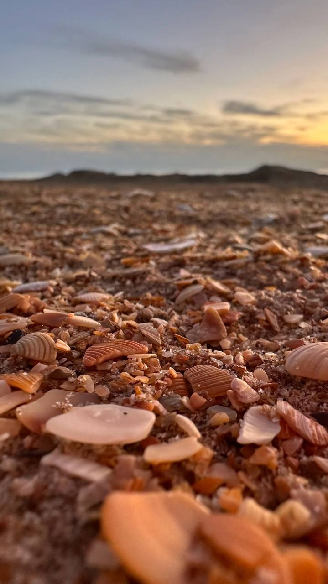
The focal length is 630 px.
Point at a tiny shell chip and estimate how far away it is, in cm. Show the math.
Pixel: (102, 424)
Edges: (45, 425), (154, 422)
Size in pixels = sqrt((154 - 45)^2 + (425 - 422)^2) = 109 px
Physical size ≈ 2.2 cm
Depth = focal length * physical size / size in pixels = 630 * 2.2 / 109 = 12.7 cm
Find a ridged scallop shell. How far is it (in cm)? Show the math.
Pixel: (111, 351)
Edges: (83, 358), (144, 344)
Size in pixels = sqrt((144 - 83)^2 + (358 - 344)^2) = 63 px
Physical size ≈ 1.6 cm
Depth = focal length * physical size / size in pixels = 630 * 1.6 / 63 = 16.0 cm
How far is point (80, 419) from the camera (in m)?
0.129
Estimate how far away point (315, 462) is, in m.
0.129
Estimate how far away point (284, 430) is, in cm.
13.5
